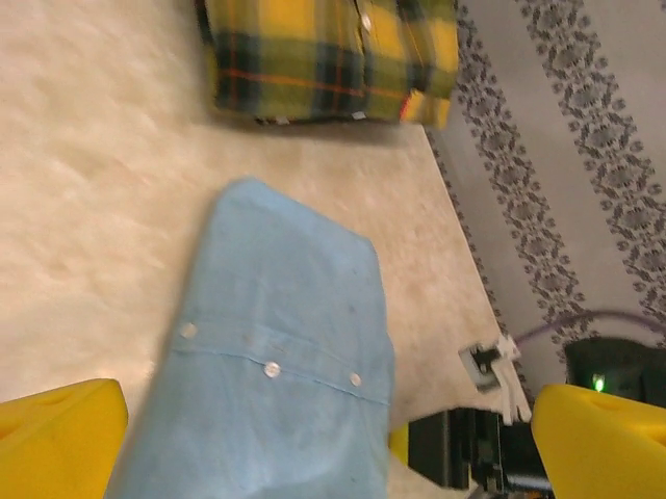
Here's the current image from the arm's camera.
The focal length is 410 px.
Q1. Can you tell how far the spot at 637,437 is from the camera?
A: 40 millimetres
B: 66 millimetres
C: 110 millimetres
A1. B

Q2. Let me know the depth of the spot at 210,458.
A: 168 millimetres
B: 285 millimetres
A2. B

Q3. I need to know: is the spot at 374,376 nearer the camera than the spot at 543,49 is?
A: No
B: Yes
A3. B

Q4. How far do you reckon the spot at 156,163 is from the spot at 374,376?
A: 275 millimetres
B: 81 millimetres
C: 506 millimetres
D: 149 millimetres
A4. A

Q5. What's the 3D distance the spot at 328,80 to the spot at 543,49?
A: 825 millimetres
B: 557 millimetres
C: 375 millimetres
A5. C

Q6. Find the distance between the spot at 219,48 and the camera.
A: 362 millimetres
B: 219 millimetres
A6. A

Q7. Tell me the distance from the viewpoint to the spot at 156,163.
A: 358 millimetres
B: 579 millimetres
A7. A

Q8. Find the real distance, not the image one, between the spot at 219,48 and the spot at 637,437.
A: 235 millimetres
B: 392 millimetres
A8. B

